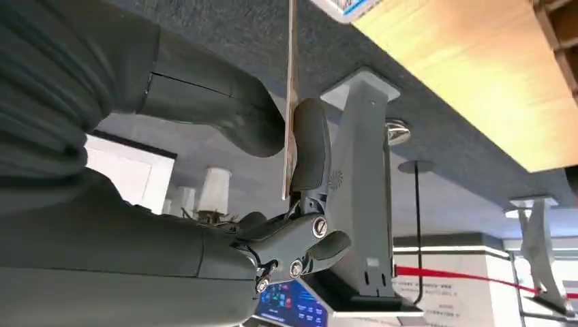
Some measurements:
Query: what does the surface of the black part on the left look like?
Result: it has soft ridges or folds running along it, with thin seam lines further down.
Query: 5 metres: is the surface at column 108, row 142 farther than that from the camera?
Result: no
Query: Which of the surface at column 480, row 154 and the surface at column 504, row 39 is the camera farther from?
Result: surface at column 480, row 154
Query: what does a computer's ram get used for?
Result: short-term working memory
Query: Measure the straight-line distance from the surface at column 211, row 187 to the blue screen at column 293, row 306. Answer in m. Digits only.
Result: 5.93
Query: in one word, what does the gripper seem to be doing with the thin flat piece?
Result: holding
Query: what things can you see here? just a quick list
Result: black robot fingers, thin card, lit screen, grey stands, red strap, wooden surface
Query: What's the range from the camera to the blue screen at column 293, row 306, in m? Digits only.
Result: 7.62
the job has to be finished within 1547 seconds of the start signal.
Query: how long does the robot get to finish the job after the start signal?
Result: it gets 1547 seconds to finish.
